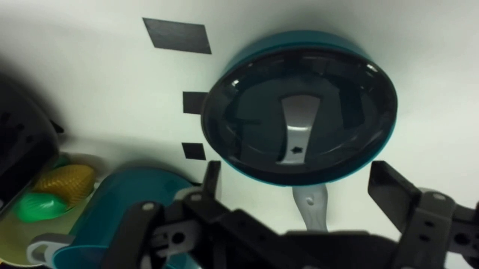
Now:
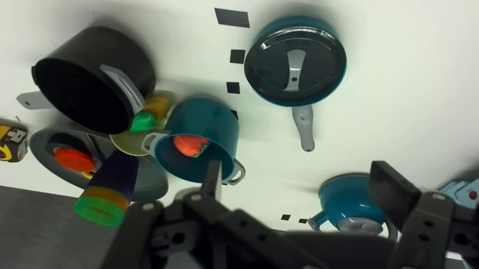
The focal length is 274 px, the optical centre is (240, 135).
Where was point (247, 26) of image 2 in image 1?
[207, 51]
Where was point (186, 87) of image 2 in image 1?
[120, 150]
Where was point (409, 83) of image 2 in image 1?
out of view
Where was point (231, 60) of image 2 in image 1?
[185, 109]
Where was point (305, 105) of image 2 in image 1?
[315, 184]
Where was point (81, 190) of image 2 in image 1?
out of view
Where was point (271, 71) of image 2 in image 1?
[252, 131]
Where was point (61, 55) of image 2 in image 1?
out of view
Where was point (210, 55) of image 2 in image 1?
[148, 100]
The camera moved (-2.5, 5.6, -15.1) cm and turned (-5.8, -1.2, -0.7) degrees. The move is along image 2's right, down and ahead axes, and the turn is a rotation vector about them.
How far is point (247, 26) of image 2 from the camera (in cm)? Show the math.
Match in image 1: (207, 51)
Lens distortion: small
With the camera's turn undone = (207, 51) rotated by (5.8, 1.2, 0.7) degrees = (213, 19)
Disparity in x = 213 − 247 = -34 px
Pixels from centre = 213 − 240 = -27 px
Depth = (focal length × move right − pixels from centre × move ahead) ÷ disparity = (274 × (-2.5) − (-27) × (-15.1)) ÷ (-34) = (-685 − 407.7) ÷ (-34) = -1092.7 ÷ (-34) = 32.1 cm
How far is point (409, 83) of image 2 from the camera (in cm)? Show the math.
Match in image 1: out of view, so can't triangulate
Depth by eye ≈ 34.7 cm
